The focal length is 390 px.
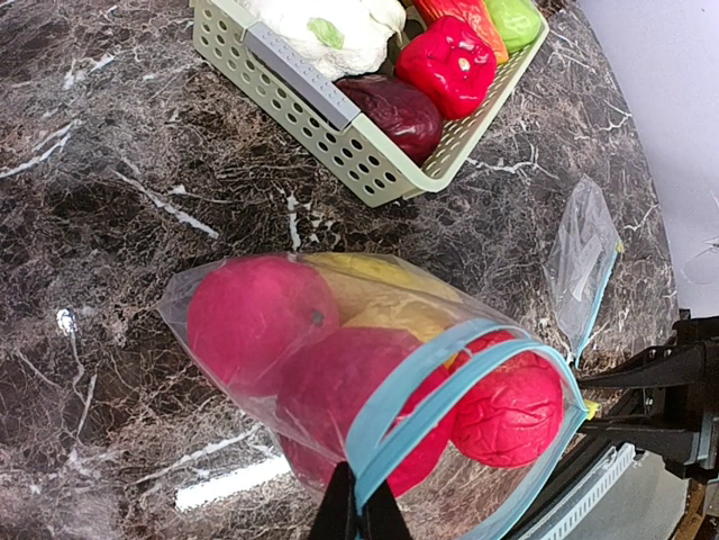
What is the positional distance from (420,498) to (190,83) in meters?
0.373

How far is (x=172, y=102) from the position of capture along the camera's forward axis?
236 mm

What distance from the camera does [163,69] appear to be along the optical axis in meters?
0.234

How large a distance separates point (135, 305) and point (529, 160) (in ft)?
1.301

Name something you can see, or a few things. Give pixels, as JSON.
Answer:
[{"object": "blue zipper strip", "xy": [399, 416]}]

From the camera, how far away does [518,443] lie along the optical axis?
152 millimetres

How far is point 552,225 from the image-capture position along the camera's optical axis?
1.259ft

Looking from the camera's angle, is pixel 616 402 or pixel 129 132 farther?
pixel 616 402

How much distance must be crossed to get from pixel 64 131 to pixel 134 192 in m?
0.074

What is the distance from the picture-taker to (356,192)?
0.279m

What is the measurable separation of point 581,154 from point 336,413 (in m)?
0.486

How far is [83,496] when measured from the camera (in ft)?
0.598

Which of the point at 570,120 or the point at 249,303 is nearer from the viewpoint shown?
the point at 249,303

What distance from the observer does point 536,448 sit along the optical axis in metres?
0.154

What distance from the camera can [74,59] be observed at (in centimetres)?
20.5

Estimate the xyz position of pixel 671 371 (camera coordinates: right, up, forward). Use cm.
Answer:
(18.3, -5.7, 16.2)

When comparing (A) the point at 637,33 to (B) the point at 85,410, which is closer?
(B) the point at 85,410

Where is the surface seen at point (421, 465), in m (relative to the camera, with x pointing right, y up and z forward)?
(0.028, -0.075, 0.135)
